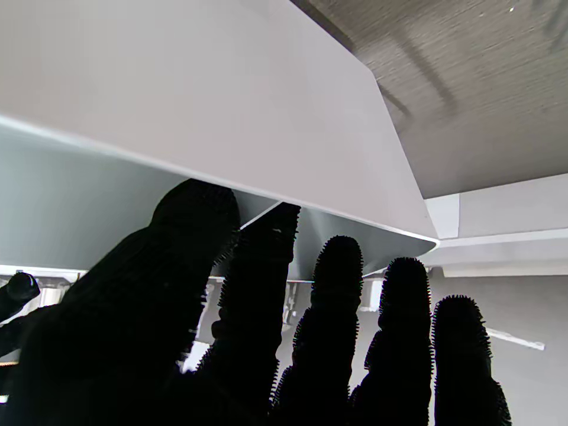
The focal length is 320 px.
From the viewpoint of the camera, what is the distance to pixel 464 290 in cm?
34.2

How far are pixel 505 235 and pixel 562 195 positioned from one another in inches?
2.46

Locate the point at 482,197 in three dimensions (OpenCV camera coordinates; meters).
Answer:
(0.228, -0.018, 0.361)

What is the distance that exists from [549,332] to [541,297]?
31 mm

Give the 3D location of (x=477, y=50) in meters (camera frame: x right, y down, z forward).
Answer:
(0.100, -0.084, 0.165)

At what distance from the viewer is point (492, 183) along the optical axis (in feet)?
1.14

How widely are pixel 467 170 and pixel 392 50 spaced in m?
0.20

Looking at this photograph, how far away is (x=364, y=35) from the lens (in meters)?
0.16

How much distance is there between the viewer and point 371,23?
15.4 centimetres

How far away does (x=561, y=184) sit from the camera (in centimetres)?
30.8

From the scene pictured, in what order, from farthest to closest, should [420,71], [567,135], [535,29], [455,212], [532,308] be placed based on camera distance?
[455,212]
[532,308]
[567,135]
[420,71]
[535,29]

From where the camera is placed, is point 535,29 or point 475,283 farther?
point 475,283

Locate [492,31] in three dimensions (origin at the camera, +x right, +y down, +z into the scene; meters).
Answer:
(0.100, -0.087, 0.153)

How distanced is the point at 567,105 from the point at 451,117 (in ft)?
0.23

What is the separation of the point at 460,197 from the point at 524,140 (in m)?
0.14

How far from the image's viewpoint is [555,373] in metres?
0.27

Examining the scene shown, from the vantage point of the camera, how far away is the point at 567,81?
183 mm

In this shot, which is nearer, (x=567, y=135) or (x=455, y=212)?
(x=567, y=135)

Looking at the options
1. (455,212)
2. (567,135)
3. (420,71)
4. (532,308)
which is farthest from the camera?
(455,212)

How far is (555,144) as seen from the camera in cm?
25.4

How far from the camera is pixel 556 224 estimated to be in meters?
0.30

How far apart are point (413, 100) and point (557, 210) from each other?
217 millimetres

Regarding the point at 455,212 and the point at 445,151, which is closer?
the point at 445,151
